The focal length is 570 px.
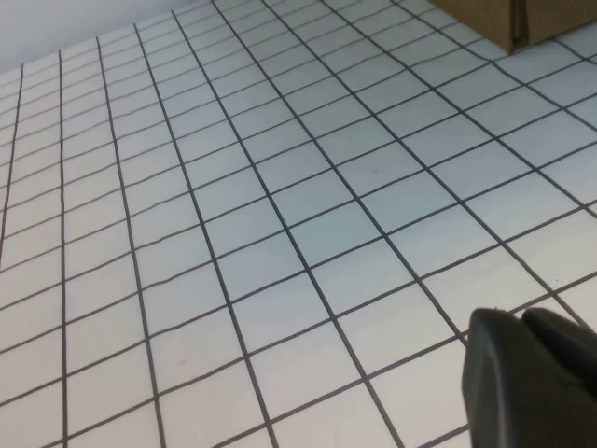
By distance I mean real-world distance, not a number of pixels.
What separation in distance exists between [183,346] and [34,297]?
124 millimetres

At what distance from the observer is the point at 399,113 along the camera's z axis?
0.391 metres

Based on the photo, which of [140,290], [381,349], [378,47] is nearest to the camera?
[381,349]

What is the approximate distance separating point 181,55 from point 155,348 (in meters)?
0.358

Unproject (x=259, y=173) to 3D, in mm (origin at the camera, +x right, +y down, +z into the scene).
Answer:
(-28, -39, 387)

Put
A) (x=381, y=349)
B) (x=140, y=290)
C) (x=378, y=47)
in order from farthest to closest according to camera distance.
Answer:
(x=378, y=47) > (x=140, y=290) > (x=381, y=349)

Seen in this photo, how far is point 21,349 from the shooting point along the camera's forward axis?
32.8 centimetres

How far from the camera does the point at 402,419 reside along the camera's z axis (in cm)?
23.4

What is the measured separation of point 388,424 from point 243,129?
0.266 meters

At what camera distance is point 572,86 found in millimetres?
358

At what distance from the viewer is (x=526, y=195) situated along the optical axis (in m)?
0.303

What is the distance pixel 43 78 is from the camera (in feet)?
2.052

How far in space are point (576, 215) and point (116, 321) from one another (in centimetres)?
25.1

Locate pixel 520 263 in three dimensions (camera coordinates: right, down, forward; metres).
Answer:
(0.105, 0.016, 0.273)

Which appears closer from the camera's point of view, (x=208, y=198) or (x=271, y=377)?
(x=271, y=377)

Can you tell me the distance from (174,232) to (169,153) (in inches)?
3.79

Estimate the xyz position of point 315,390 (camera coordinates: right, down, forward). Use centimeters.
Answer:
(0.7, 7.2, 25.4)

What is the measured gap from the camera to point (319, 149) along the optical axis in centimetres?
38.7

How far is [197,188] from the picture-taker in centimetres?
39.5

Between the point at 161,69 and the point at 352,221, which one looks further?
the point at 161,69

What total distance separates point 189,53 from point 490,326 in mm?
517

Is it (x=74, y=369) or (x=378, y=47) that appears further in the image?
(x=378, y=47)

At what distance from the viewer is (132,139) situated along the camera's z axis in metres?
0.469
